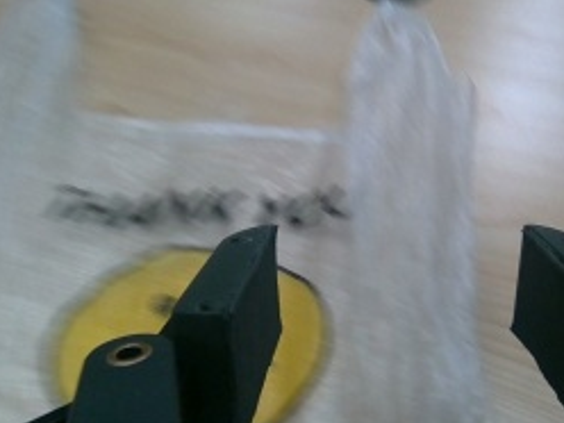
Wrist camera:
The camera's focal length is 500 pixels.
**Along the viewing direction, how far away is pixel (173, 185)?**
The camera is 8.3 in from pixel (173, 185).

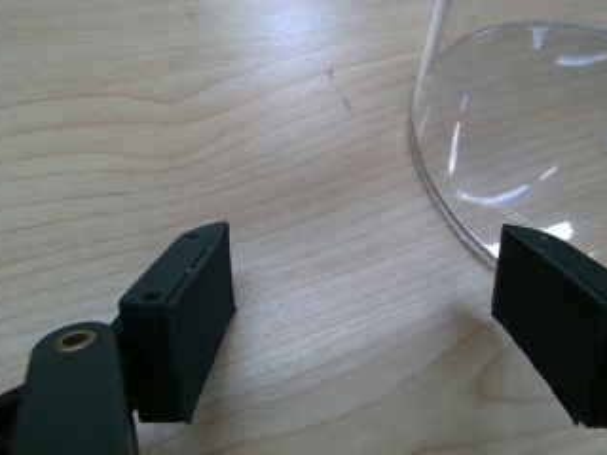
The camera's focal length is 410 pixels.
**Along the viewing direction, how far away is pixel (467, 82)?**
The camera is 6.1 in from pixel (467, 82).

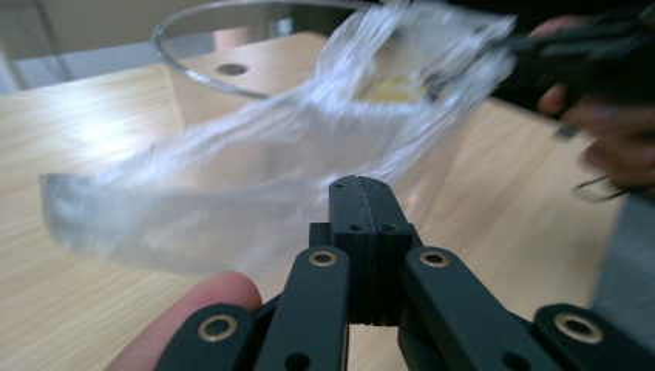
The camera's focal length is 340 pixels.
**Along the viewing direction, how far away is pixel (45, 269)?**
The camera is 9.0 in from pixel (45, 269).

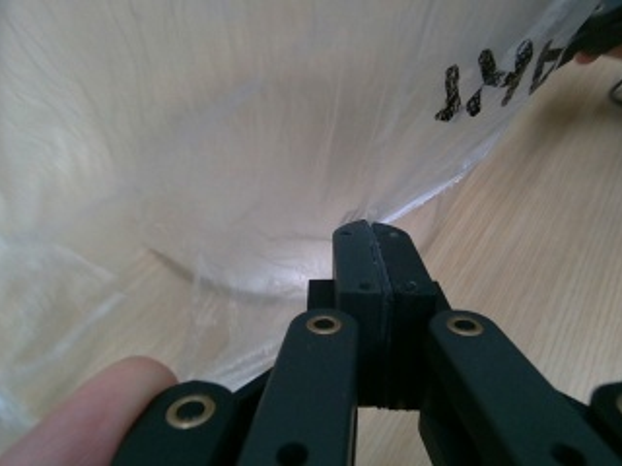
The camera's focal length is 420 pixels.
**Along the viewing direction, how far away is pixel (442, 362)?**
The camera is 2.5 in from pixel (442, 362).

